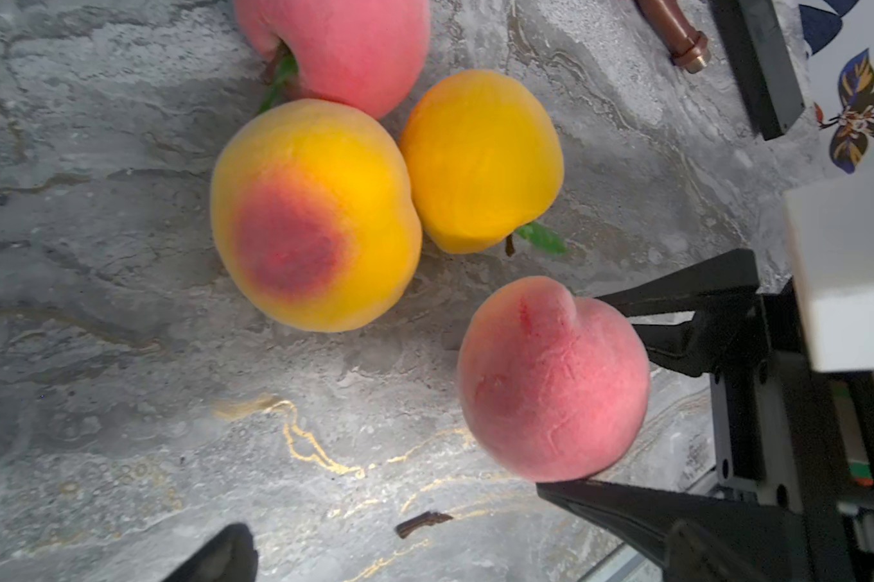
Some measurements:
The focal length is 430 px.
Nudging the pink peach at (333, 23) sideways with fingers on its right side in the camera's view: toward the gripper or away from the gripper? away from the gripper
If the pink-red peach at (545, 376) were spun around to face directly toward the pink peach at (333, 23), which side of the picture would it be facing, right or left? left
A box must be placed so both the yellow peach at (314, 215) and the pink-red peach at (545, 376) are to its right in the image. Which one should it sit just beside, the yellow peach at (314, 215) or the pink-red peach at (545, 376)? the yellow peach
